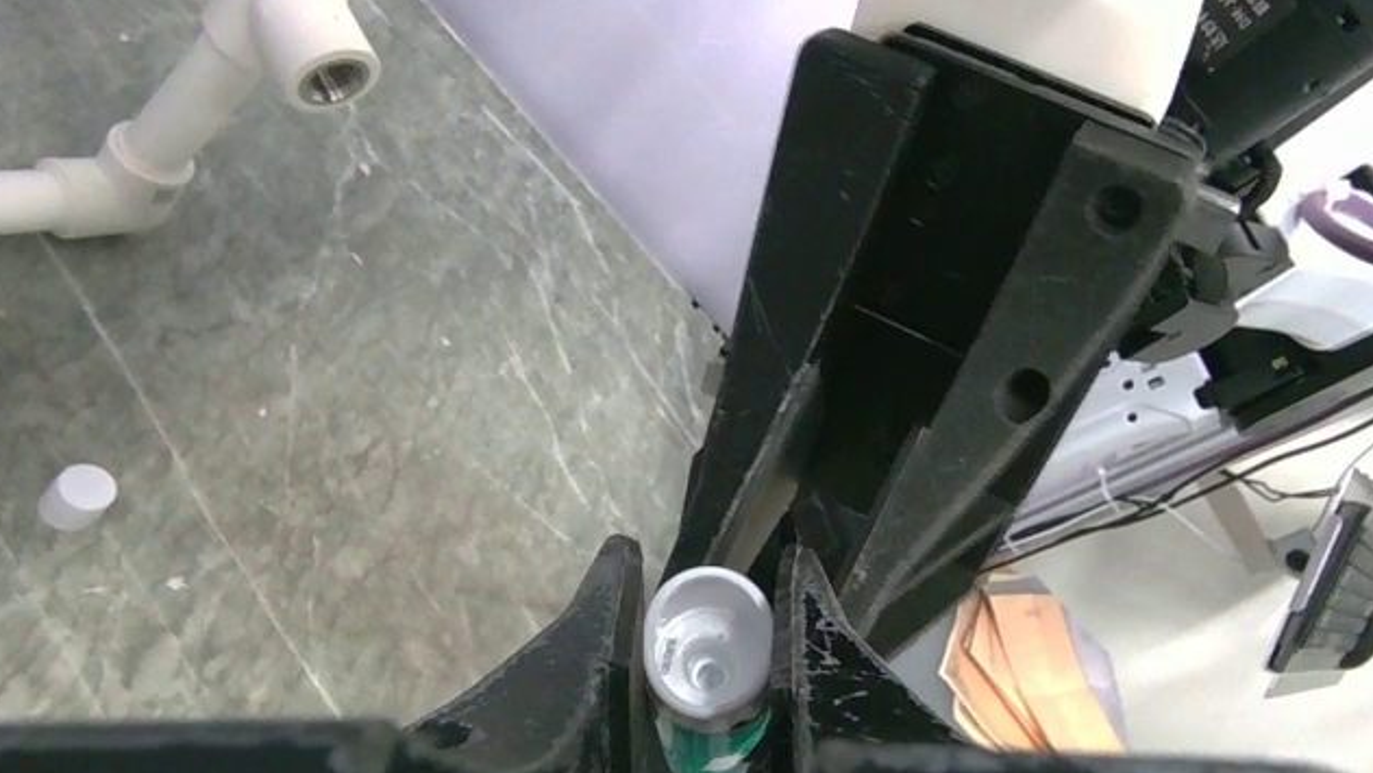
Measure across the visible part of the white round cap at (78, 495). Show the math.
Real span ≈ 2.8 cm
Edge pixels: (50, 524), (104, 470)
Span in pixels = √((104 - 50)² + (524 - 470)²) = 76 px
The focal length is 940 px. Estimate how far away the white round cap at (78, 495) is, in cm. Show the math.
Distance from the camera = focal length · real span / span in pixels = 940 · 2.8 / 76 = 34.6 cm
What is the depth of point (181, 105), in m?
0.39
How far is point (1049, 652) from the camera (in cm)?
99.1
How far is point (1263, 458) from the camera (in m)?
0.86
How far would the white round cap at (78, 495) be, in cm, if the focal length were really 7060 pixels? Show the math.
Distance from the camera = focal length · real span / span in pixels = 7060 · 2.8 / 76 = 260.1 cm
